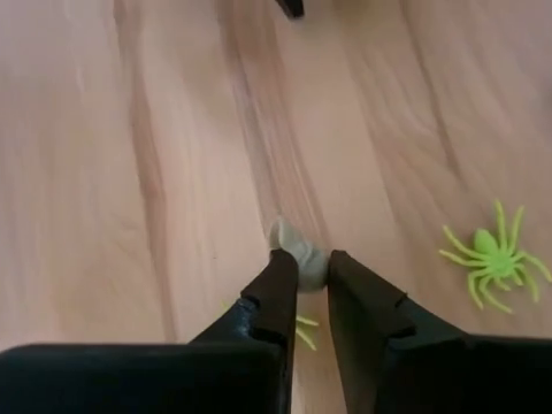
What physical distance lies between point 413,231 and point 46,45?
18.5cm

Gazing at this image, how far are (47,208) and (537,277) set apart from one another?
0.183 m

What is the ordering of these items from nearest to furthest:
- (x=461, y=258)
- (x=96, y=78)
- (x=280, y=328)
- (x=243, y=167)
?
(x=280, y=328)
(x=461, y=258)
(x=243, y=167)
(x=96, y=78)

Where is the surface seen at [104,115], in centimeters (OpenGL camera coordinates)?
(-7.5, 4.0, -16.1)

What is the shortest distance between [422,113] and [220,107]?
2.96 inches

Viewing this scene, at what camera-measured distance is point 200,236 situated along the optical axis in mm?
137

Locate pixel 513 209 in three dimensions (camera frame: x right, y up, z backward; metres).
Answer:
(0.075, -0.001, -0.118)

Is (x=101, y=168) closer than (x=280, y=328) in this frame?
No

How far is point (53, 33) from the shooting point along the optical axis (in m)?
0.176

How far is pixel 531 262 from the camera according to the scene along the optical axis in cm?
11.2

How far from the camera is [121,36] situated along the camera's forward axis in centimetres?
16.7

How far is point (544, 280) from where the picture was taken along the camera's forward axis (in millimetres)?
112

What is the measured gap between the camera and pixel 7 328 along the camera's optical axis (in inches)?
5.89

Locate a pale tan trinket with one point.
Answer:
[297,245]

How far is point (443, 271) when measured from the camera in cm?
11.9

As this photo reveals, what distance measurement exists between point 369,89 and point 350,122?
0.014 metres

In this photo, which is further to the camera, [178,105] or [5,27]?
[5,27]

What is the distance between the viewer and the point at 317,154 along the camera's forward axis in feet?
0.434
